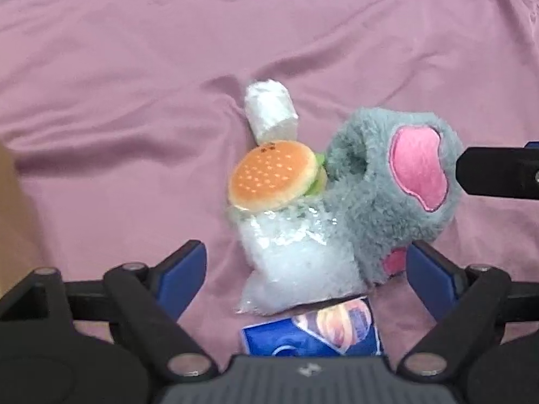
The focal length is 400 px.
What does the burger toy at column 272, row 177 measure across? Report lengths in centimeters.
5.8 centimeters.
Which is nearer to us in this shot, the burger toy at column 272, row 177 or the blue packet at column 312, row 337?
The blue packet.
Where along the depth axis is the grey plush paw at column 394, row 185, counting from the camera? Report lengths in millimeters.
198 millimeters.
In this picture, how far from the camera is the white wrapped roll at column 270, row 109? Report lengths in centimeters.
26.0 centimeters.
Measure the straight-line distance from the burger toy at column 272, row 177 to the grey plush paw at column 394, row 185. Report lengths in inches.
2.7 inches.
